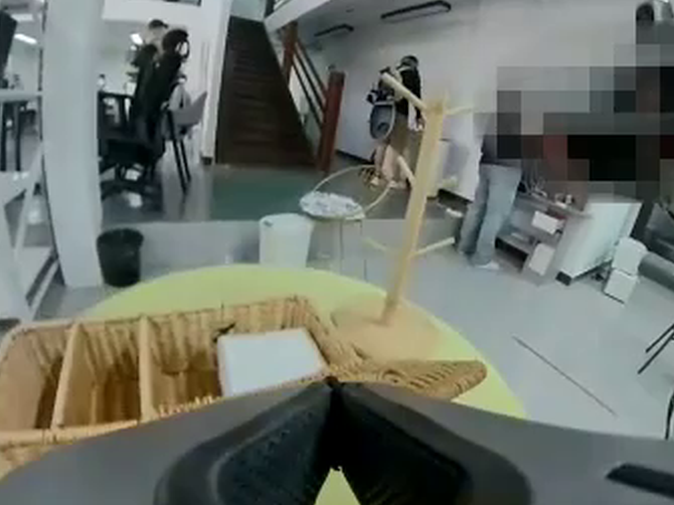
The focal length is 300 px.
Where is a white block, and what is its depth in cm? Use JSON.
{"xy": [270, 361], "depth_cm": 27.2}
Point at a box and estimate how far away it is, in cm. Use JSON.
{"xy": [89, 377], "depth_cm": 23.0}
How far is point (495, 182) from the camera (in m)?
2.31
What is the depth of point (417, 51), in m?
3.94
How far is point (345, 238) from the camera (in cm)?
226.7
